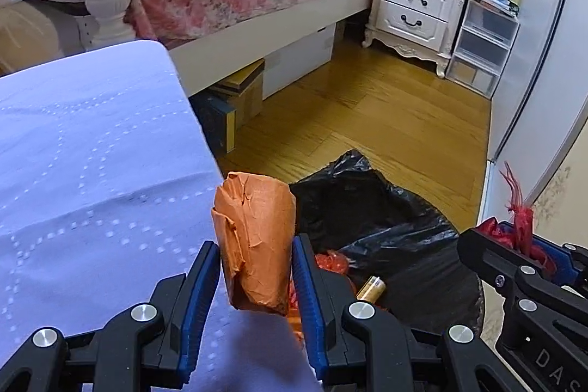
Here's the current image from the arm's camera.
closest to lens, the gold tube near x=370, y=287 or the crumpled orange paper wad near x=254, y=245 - The crumpled orange paper wad.
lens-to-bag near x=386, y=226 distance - 0.385 m.
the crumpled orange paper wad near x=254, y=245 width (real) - 0.026 m.
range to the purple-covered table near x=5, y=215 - 0.173 m.
